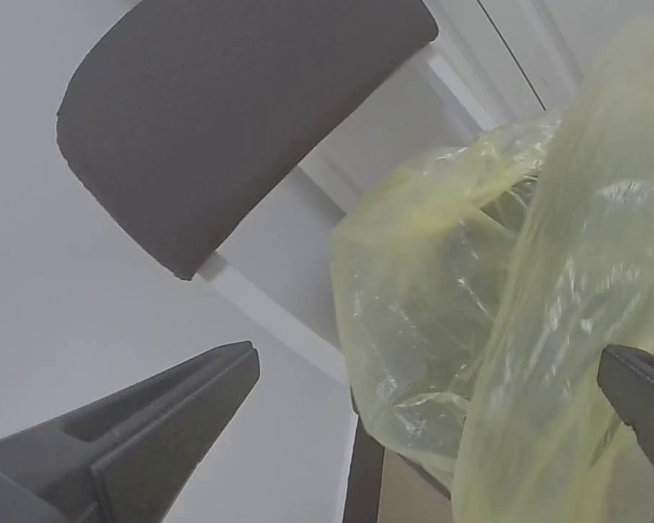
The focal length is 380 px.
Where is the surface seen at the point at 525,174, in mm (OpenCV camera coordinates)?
(167, -70, 284)

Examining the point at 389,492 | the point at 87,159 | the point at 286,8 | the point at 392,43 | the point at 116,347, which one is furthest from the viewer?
the point at 389,492

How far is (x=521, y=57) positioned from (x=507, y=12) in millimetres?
69

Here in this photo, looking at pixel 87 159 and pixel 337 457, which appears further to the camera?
pixel 337 457

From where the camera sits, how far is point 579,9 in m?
0.345

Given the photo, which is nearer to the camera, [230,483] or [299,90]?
[299,90]

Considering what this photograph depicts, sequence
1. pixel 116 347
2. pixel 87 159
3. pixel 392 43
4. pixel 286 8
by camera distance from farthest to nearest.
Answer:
1. pixel 116 347
2. pixel 392 43
3. pixel 286 8
4. pixel 87 159

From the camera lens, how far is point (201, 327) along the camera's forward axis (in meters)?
0.676

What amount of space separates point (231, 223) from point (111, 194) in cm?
10.0

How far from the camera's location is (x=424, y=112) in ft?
1.711

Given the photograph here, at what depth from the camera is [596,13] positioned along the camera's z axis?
34.0 cm

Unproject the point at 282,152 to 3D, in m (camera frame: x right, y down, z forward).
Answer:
(-0.040, -0.092, 0.324)

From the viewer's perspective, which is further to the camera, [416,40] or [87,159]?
[416,40]

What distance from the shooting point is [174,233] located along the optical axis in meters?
0.303

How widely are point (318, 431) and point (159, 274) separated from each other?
0.410 m

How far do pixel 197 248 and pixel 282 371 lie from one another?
49.1 cm

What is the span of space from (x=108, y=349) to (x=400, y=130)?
554 mm

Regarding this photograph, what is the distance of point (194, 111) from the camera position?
296 millimetres

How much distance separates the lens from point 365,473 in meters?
0.766

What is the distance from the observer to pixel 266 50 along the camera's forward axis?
308 mm

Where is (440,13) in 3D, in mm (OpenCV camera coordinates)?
(139, -325, 410)

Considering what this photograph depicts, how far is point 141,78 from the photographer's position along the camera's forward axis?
0.922ft

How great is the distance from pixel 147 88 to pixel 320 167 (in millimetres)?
392
